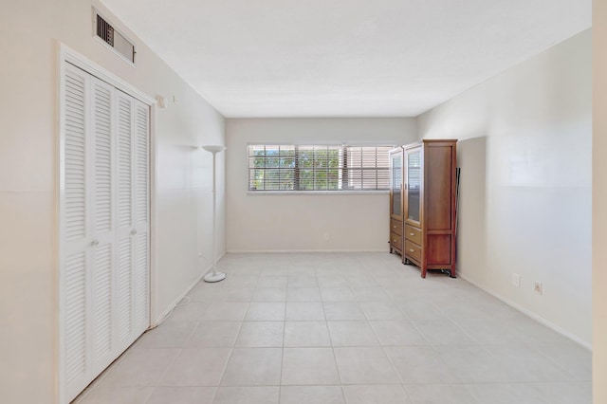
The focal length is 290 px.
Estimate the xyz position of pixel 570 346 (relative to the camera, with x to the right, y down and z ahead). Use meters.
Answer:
(2.06, 1.12, 2.26)

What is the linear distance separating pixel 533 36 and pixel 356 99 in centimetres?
210

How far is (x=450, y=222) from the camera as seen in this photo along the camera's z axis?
3920 mm

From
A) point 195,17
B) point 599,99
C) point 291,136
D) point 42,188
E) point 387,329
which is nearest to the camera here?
point 599,99

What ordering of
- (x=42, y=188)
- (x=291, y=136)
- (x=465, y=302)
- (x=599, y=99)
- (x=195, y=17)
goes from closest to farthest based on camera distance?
(x=599, y=99) → (x=42, y=188) → (x=195, y=17) → (x=465, y=302) → (x=291, y=136)

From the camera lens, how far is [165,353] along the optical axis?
2.19 metres

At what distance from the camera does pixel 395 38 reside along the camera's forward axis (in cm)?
242

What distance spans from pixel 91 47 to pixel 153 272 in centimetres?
177

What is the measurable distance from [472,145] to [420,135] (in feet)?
5.40

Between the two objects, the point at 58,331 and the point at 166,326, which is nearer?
the point at 58,331

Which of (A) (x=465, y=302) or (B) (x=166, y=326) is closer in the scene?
(B) (x=166, y=326)

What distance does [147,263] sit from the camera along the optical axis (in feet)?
8.41

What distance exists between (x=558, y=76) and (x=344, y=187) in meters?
3.39

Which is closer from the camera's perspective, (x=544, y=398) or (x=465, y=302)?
(x=544, y=398)

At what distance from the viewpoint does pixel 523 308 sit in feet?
9.42

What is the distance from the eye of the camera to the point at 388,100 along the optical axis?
423 cm

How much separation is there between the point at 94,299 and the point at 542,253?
11.8 ft

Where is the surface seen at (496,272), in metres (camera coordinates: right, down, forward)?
(2.16, 0.79, 3.27)

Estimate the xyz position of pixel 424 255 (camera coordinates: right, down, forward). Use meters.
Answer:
(1.63, 0.72, 3.94)

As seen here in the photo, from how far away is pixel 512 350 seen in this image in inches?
87.2

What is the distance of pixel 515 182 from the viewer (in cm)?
299

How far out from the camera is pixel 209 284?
12.2 feet

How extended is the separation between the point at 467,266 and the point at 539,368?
6.25 ft
